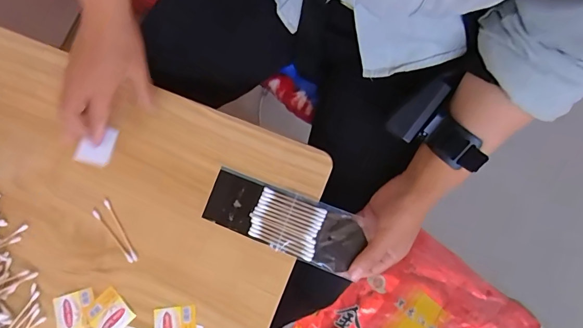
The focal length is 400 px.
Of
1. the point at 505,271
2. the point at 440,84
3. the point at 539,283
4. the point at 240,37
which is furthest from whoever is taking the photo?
the point at 505,271

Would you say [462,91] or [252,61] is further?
[252,61]

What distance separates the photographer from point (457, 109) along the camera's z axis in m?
0.390

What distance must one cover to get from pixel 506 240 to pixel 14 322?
1202 mm

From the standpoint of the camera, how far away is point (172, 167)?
439 mm

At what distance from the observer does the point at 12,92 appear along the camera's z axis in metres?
0.485

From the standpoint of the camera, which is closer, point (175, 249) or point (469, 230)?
point (175, 249)

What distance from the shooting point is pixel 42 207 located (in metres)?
0.441

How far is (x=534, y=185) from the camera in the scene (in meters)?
1.201

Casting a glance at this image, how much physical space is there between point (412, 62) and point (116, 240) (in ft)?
1.201

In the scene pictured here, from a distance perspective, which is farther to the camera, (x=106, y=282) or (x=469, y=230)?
(x=469, y=230)

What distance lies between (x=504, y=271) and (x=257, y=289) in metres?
0.984

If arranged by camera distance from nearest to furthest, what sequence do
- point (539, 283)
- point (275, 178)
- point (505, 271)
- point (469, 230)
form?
point (275, 178)
point (539, 283)
point (505, 271)
point (469, 230)

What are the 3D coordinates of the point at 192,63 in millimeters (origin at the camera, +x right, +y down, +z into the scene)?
(-134, -136, 537)

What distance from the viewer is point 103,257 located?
424 millimetres

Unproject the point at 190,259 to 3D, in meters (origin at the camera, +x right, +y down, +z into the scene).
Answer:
(-0.106, 0.100, 0.418)

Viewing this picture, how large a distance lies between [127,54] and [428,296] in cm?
79.0

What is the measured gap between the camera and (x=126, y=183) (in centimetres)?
43.6

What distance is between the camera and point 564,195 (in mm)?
1109

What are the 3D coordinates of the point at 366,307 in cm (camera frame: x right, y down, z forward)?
(16.7, 32.2, 88.5)

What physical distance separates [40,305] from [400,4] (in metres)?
0.448

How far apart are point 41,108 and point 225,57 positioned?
0.233m

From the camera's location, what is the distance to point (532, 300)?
100.8 cm
